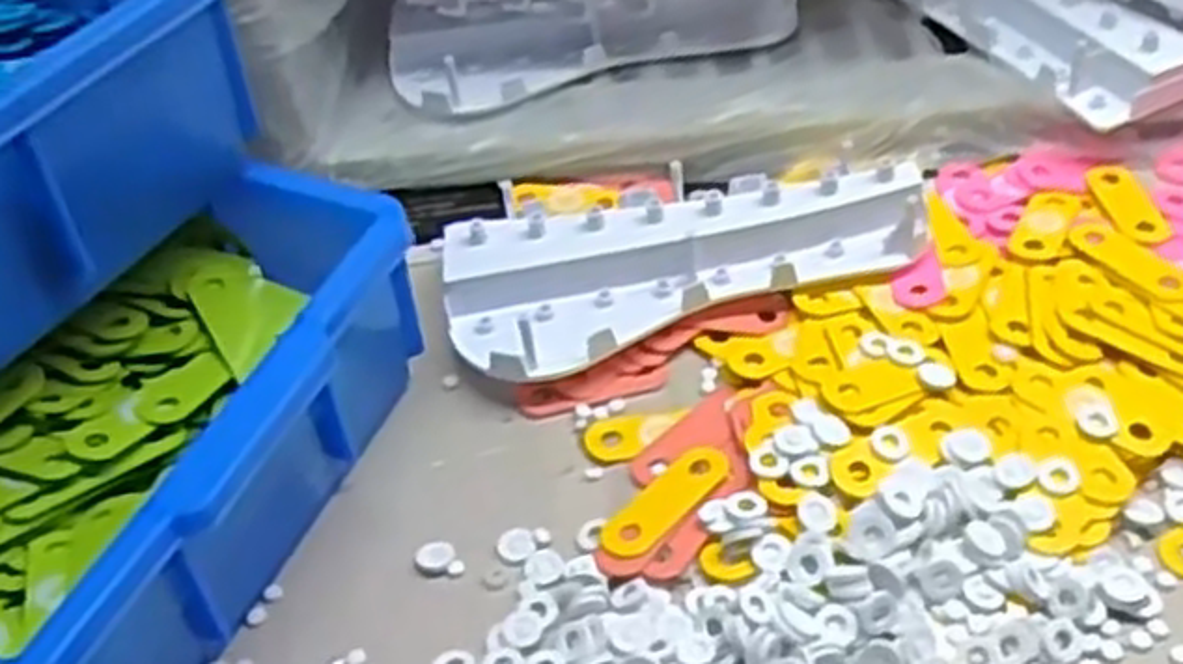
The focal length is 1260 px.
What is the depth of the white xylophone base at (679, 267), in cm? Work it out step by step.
Opposite edges: (445, 310), (925, 236)
Actual size ~ 22.6 cm
Apparent size = sqrt((925 - 445)**2 + (310 - 236)**2) = 486 px
Depth = focal length * actual size / apparent size = 1260 * 22.6 / 486 = 58.6 cm
